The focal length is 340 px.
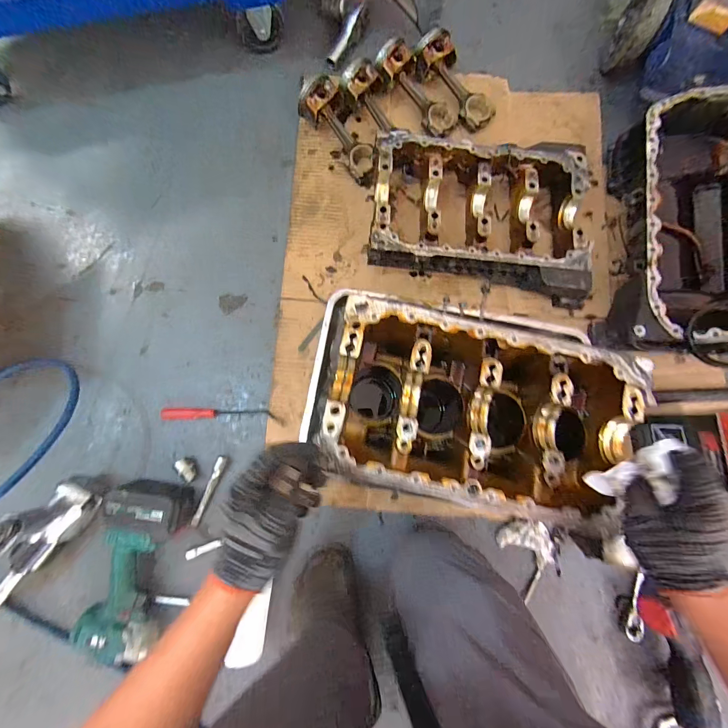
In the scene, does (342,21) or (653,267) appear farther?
(342,21)

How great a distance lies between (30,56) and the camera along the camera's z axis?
2.219ft

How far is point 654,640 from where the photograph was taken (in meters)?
0.61

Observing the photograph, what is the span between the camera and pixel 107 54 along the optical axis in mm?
706

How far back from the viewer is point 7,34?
2.081ft

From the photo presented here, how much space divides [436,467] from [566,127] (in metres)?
0.80

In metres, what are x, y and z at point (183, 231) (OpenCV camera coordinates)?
(-0.375, -0.276, 0.704)

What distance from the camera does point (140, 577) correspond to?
1.832 feet

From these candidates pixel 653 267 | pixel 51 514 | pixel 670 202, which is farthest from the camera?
pixel 670 202

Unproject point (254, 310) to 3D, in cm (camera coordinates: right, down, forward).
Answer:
(-21.7, -10.6, 67.3)

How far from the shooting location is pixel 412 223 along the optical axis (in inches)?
27.09

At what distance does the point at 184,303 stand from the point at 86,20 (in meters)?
0.58

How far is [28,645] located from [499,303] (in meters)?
1.05

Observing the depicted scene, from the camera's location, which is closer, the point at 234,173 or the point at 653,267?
the point at 653,267

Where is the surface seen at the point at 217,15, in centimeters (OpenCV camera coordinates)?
(-30.2, -71.9, 69.8)

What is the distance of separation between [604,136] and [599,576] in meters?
0.90

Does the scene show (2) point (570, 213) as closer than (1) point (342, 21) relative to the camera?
Yes

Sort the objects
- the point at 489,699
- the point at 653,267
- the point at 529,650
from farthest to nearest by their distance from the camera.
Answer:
the point at 653,267 > the point at 529,650 > the point at 489,699

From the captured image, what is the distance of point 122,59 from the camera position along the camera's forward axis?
28.24 inches

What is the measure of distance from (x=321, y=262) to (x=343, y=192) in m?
0.17

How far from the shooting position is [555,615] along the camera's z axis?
1.982ft

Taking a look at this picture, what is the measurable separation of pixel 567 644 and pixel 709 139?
40.05 inches

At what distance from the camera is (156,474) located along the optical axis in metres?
0.61
